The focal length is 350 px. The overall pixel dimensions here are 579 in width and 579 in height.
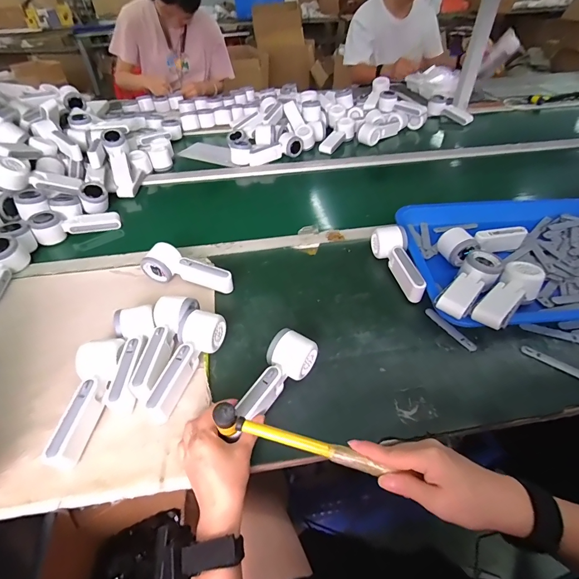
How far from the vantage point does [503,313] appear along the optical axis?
1.638ft

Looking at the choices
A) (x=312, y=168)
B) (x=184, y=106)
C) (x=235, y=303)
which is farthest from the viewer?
(x=184, y=106)

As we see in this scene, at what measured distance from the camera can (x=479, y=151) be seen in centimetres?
104.6

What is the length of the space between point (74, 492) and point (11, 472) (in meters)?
0.091

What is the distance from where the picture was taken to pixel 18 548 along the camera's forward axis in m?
0.538

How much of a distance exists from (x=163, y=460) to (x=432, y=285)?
0.474 meters

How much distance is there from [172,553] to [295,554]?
8.08 inches

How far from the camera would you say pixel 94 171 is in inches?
34.34

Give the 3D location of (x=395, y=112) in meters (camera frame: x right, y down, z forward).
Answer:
(0.355, -0.592, 1.158)

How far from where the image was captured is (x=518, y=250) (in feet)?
2.223

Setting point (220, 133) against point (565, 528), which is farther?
point (220, 133)

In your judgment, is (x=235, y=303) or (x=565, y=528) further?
(x=235, y=303)

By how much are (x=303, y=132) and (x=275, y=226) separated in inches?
11.70

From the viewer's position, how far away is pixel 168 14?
1.288 metres

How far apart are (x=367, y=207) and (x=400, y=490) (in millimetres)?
1638

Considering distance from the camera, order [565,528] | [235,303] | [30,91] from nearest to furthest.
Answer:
[565,528]
[235,303]
[30,91]

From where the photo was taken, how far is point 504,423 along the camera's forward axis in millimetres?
447

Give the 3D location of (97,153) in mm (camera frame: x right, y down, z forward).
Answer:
(-487, -343, 875)

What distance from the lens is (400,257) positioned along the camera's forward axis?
0.613 meters

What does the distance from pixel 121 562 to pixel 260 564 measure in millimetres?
618

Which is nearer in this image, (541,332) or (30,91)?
(541,332)

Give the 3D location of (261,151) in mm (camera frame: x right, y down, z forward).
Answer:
(-81, -409, 1022)

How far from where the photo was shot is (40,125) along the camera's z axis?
88.9cm
